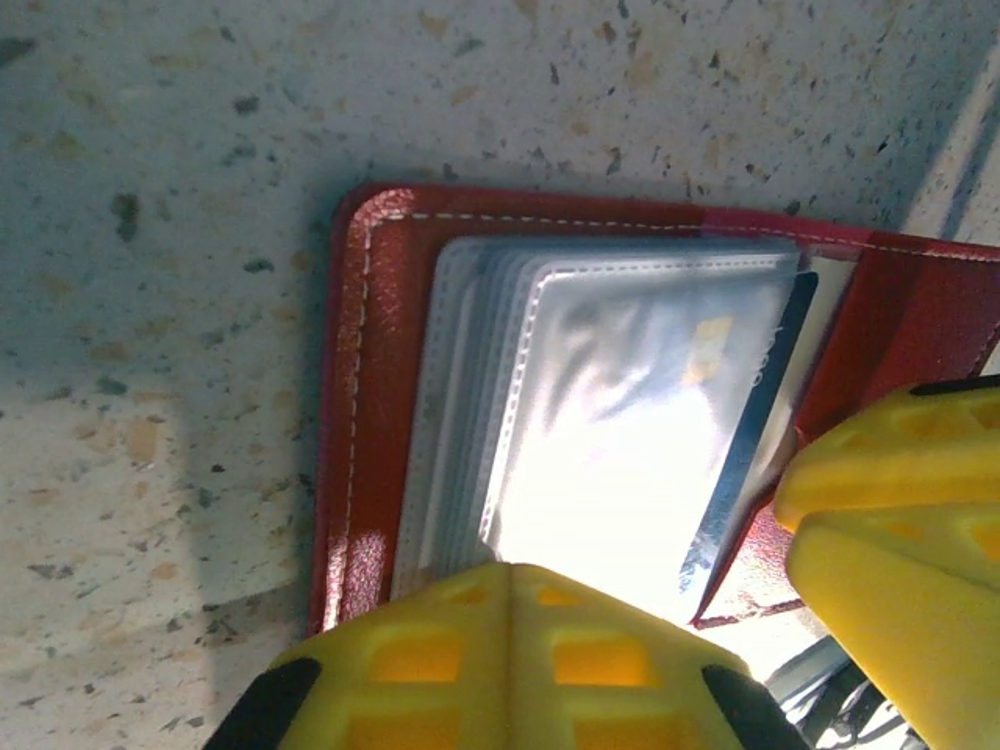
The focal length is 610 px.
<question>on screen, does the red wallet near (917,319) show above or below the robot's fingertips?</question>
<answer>above</answer>
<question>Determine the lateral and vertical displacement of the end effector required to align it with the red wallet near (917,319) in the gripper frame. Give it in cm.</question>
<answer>9.3 cm to the right, 2.2 cm up</answer>
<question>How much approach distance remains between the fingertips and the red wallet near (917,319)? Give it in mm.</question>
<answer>62 mm</answer>
